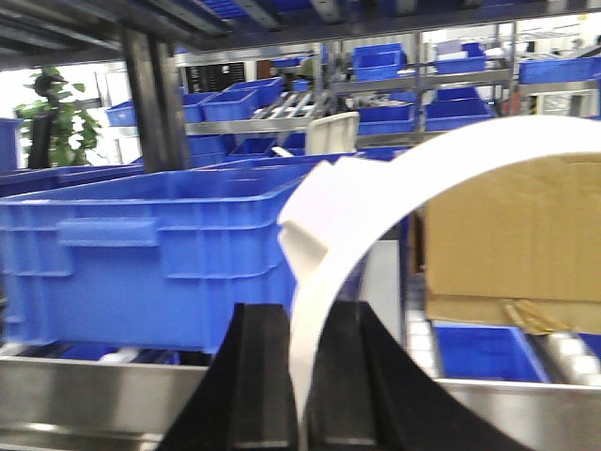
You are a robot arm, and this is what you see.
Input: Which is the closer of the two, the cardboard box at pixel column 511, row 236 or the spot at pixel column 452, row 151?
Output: The spot at pixel column 452, row 151.
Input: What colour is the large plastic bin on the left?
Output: The large plastic bin is blue.
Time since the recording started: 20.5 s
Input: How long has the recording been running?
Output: The recording has been running for 20.5 seconds.
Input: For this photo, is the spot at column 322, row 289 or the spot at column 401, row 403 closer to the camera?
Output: The spot at column 401, row 403.
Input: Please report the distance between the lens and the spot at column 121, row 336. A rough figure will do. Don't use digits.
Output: Twenty inches.
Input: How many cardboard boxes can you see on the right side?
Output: Just one.
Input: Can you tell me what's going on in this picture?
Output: A curved white object held by dark gripper fingers is seen close up in front of metal shelving or conveyors holding plastic bins, a cardboard box and other items, with some green leaves at the left.
